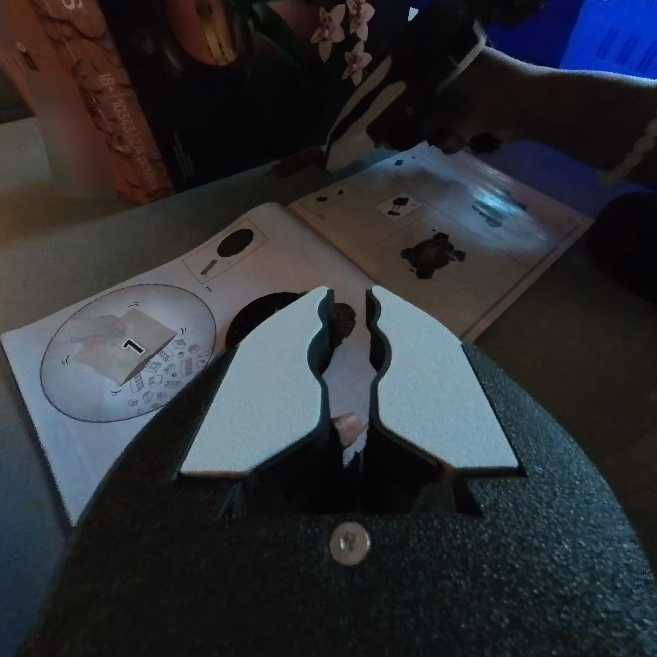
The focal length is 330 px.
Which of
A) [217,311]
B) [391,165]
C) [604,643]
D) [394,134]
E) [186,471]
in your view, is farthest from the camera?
[391,165]

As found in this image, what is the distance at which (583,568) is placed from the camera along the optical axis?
0.05 m

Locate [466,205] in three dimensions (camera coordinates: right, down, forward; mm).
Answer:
(121, -109, 278)

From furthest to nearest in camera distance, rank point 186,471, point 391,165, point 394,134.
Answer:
point 391,165 > point 394,134 > point 186,471

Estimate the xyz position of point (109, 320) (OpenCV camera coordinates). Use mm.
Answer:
(-129, -6, 207)

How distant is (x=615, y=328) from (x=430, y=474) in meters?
0.23

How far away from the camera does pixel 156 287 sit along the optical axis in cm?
22.1

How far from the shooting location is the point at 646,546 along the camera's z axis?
149mm

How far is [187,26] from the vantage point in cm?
20.0

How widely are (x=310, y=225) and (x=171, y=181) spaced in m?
0.12

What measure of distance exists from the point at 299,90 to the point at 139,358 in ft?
0.79

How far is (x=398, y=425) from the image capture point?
0.237 ft

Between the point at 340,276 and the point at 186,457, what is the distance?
0.17 metres

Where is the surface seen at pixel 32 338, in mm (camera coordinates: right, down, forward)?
(-165, 4, 199)

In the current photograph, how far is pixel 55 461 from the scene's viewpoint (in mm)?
166

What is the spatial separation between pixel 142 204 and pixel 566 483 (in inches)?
12.01

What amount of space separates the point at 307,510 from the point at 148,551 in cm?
10.8

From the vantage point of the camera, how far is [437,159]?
0.32m

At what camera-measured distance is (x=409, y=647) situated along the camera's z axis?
4.2 centimetres

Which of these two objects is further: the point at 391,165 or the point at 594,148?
the point at 391,165

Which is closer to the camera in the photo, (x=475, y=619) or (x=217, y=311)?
(x=475, y=619)

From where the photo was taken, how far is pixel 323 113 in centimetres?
29.4
